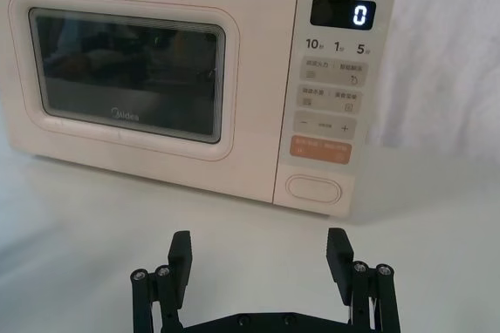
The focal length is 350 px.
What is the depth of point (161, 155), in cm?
39.0
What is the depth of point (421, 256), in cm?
33.9
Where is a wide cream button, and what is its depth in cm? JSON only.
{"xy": [315, 188], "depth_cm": 35.7}
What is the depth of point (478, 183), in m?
0.482
